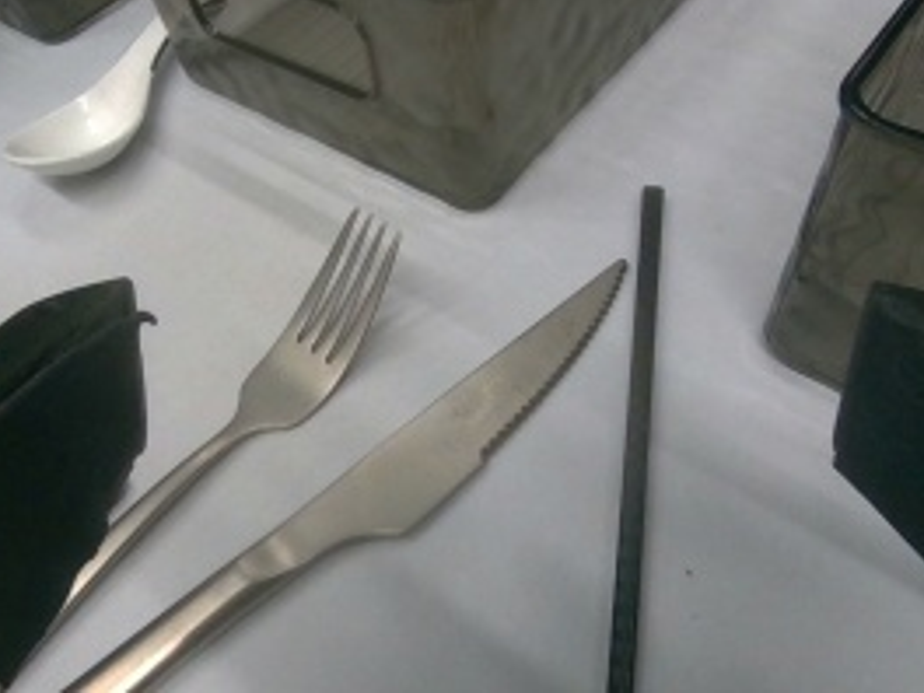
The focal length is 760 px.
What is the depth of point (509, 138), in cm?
22.5
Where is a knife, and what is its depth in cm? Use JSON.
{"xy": [414, 470], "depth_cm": 18.3}
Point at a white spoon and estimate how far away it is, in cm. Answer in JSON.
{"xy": [82, 134], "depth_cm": 27.6}
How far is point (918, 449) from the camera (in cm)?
7.7
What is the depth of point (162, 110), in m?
0.292
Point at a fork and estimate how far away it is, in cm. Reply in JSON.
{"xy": [292, 383], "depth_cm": 20.4}
